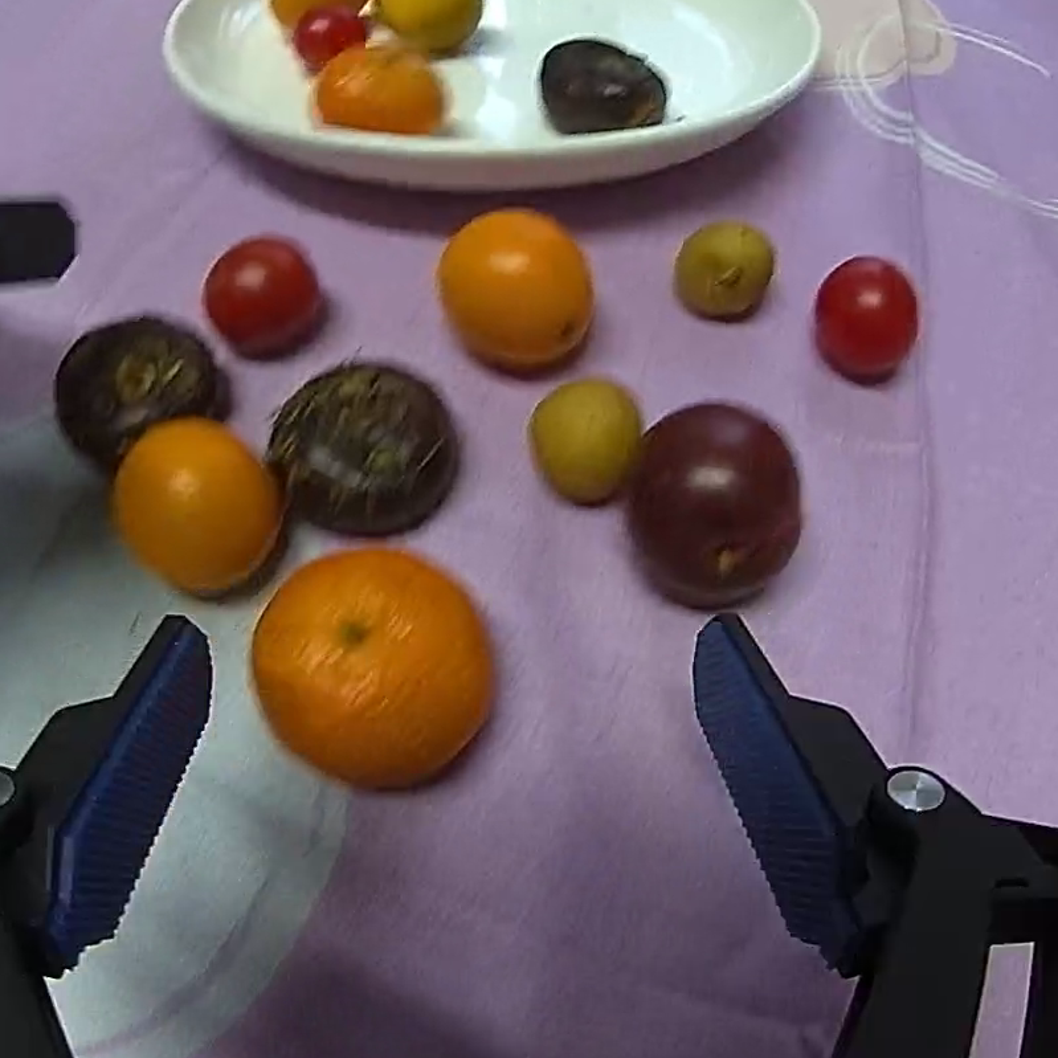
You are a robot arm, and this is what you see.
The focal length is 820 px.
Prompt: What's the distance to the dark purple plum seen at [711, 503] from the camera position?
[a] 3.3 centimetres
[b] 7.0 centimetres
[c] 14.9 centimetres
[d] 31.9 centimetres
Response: c

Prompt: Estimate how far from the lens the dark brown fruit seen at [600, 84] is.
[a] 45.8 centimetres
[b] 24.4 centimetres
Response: b

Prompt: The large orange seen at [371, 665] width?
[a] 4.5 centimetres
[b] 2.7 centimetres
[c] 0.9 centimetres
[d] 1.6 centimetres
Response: a

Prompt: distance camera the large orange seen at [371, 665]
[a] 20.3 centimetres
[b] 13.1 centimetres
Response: b

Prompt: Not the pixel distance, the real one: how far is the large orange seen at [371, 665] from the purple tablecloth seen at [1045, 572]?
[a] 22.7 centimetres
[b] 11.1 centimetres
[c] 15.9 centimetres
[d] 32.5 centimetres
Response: c

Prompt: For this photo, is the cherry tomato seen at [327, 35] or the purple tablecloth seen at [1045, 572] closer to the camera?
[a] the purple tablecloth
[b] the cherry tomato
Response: a

